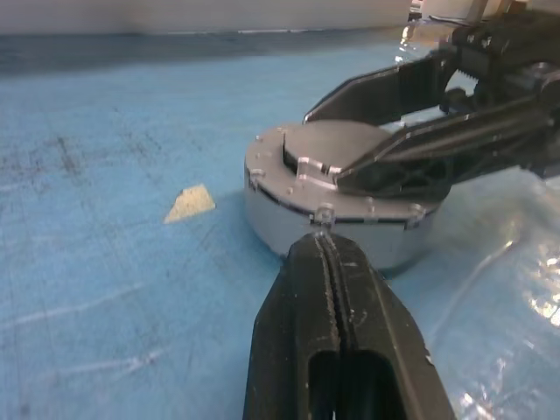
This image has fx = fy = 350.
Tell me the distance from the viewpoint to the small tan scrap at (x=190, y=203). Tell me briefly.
Around 18.6 centimeters.
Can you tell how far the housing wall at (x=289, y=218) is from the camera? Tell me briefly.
Somewhere near 13.4 centimeters.
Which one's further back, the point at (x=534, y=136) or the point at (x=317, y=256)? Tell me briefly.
The point at (x=534, y=136), by depth.
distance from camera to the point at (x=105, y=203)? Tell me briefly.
Depth: 18.0 centimeters.
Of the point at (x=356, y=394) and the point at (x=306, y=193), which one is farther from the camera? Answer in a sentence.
The point at (x=306, y=193), it's more distant.
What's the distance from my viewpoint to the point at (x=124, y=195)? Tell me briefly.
Roughly 18.7 centimeters from the viewpoint.
